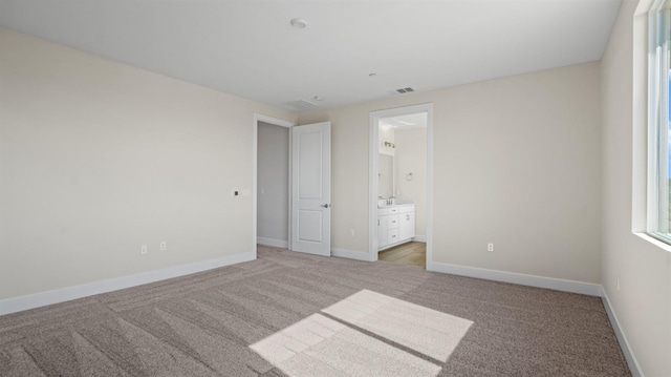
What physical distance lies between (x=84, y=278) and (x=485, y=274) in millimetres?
4870

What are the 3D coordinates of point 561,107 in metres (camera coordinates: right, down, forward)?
(2.71, -0.97, 3.87)

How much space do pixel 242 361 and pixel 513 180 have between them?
376 cm

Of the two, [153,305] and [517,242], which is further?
[517,242]

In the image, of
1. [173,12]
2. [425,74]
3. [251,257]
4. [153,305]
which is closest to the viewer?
[173,12]

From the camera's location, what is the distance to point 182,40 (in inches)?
127

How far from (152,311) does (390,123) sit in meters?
5.82

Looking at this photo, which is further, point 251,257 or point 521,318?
point 251,257

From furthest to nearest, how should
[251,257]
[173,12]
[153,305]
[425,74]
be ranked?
[251,257]
[425,74]
[153,305]
[173,12]

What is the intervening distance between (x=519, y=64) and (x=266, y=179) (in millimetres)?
5069

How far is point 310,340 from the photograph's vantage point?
2.52m

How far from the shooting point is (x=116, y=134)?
151 inches

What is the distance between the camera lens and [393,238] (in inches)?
263

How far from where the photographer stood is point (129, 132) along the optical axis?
3.94 m

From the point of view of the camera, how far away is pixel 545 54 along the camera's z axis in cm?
349

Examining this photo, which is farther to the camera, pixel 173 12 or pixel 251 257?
pixel 251 257

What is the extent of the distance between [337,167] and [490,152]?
2.59 m

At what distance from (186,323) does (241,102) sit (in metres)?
3.63

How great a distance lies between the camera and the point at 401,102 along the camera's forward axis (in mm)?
5148

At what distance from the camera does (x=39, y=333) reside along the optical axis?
2.63m

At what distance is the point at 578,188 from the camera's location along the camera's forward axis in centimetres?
377

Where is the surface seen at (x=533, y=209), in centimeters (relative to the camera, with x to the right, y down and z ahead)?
(248, 26, 403)

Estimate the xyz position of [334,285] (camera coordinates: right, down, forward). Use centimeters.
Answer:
(-1, 120, 400)
